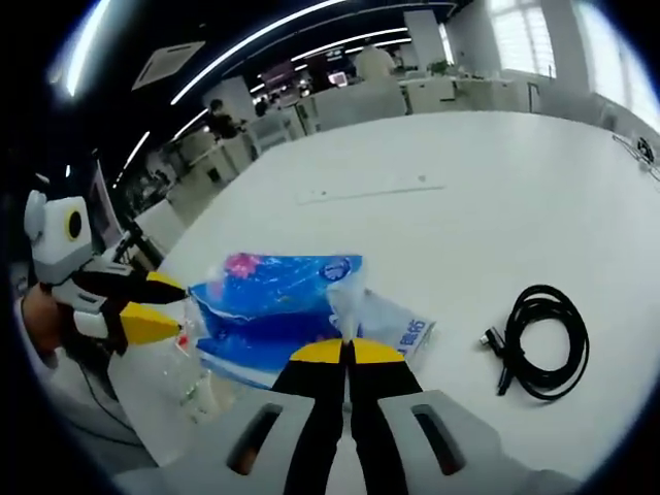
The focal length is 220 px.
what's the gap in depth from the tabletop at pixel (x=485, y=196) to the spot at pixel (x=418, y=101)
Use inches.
around 77.4 inches
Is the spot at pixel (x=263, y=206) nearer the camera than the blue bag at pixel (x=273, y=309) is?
no
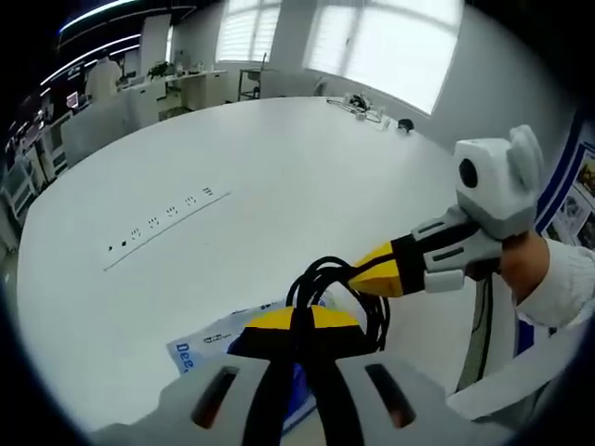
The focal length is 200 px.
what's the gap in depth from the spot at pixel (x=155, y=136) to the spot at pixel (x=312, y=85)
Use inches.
around 34.2 inches
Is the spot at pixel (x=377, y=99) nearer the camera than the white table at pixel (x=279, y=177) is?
no
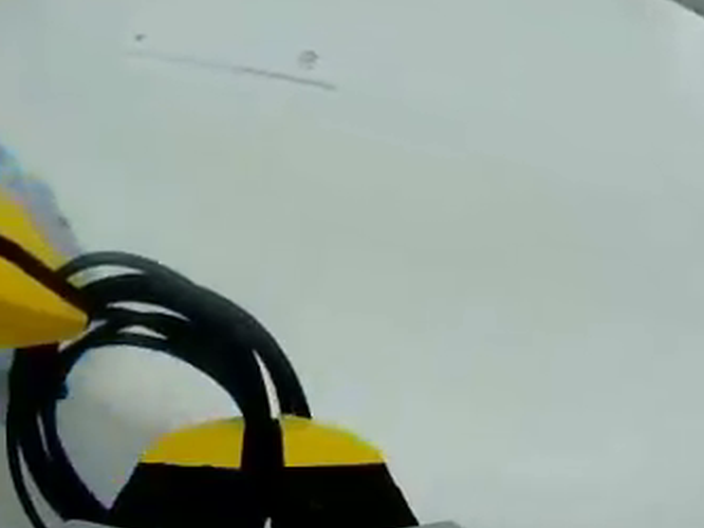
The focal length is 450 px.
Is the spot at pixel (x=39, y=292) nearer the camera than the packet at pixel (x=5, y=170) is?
yes
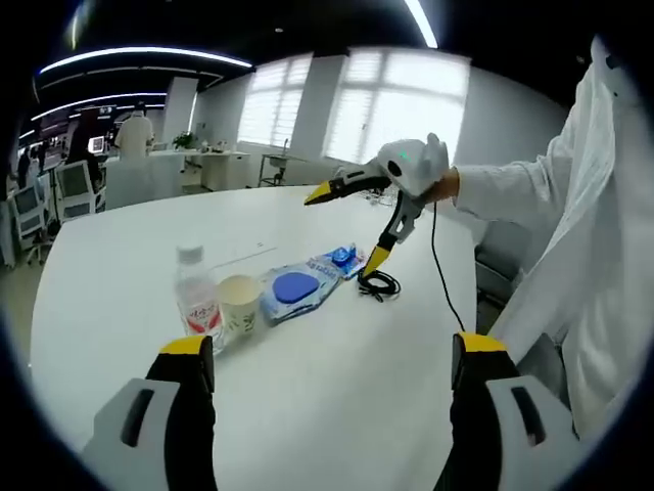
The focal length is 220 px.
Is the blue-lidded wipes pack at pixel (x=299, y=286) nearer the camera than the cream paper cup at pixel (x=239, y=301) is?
no
